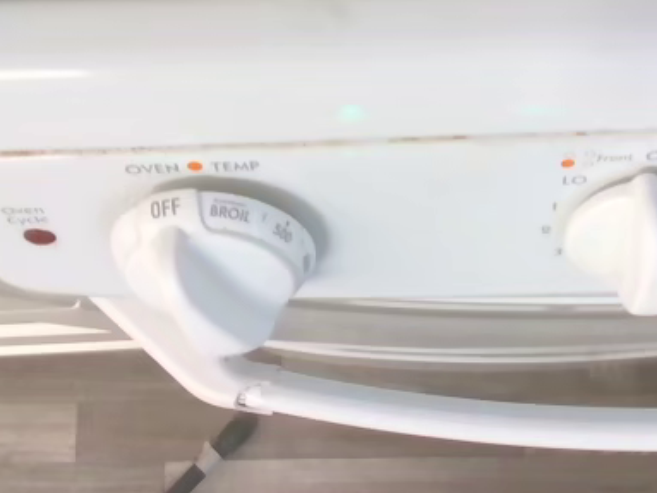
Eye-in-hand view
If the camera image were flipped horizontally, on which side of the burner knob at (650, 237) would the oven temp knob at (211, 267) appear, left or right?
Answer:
right
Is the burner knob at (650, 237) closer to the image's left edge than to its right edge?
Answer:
no
